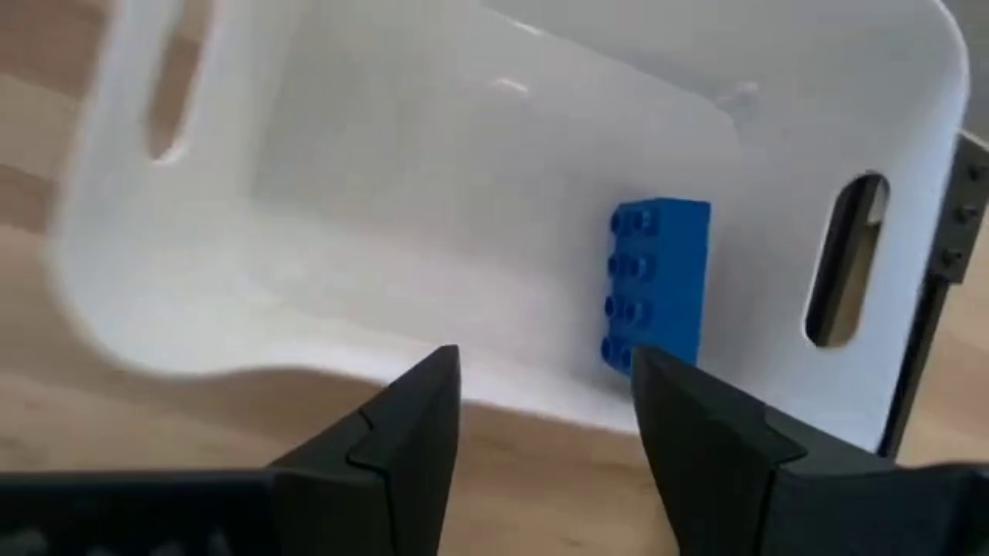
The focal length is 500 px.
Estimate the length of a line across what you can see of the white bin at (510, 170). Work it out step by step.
Actual size: about 20.6 cm
Edges: (72, 157), (935, 227)
Apparent size = sqrt((935 - 72)^2 + (227 - 157)^2) = 866 px
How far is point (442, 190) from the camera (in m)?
0.190
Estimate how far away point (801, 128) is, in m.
0.181
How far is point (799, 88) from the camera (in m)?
0.177
